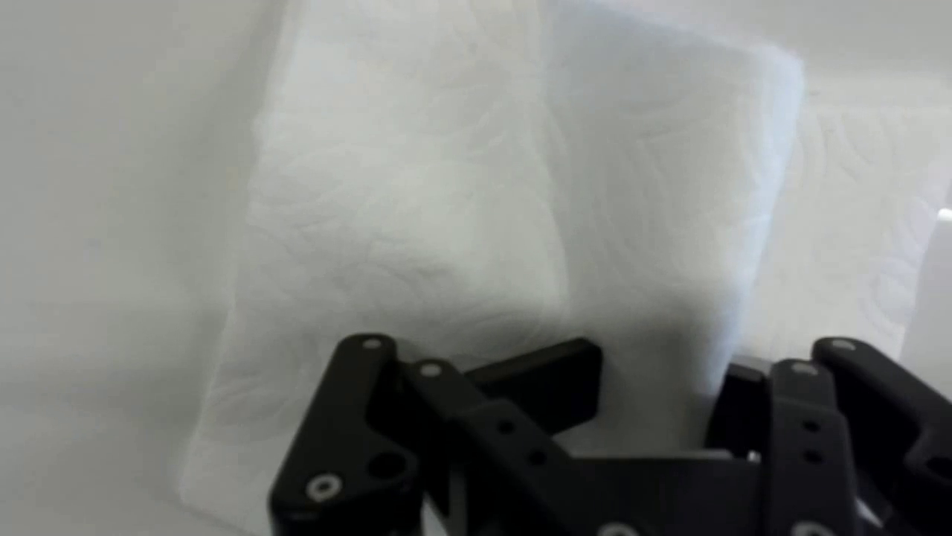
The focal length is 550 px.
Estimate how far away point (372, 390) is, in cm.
10.9
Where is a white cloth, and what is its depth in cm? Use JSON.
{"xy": [517, 181], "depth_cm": 15.1}
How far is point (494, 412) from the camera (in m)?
0.096
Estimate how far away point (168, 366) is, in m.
0.154
